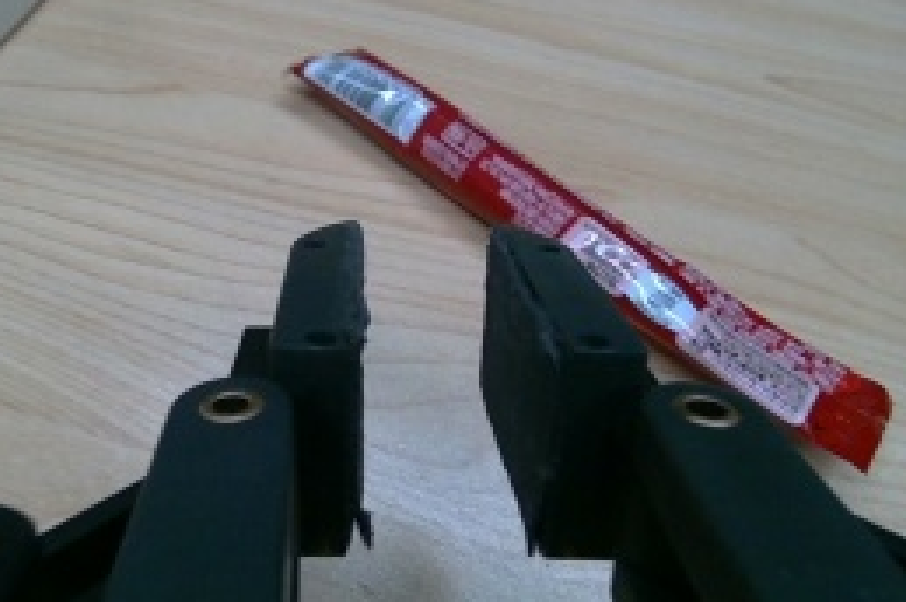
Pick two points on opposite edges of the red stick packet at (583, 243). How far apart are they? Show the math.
Real span: about 14.8 cm
Edge pixels: (305, 60), (881, 439)
Span in pixels = sqrt((881 - 305)^2 + (439 - 60)^2) = 690 px
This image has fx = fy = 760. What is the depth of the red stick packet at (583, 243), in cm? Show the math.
Distance = focal length * real span / span in pixels = 760 * 14.8 / 690 = 16.3 cm
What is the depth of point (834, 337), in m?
0.162
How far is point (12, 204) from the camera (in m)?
0.172
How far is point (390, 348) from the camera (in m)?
0.155
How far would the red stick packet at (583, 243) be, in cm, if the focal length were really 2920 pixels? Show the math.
Distance = focal length * real span / span in pixels = 2920 * 14.8 / 690 = 62.6 cm
